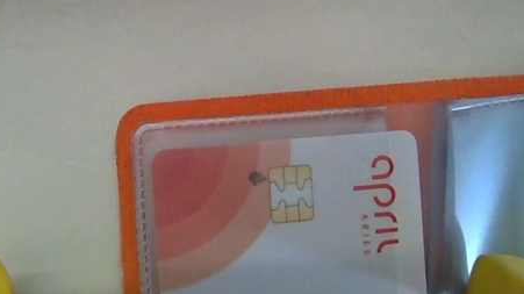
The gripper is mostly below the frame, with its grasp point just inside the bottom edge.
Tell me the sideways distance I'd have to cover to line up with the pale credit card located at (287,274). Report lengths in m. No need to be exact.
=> right by 0.01 m
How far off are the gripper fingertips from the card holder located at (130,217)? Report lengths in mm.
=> 28 mm
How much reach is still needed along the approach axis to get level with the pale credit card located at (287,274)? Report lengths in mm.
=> 6 mm
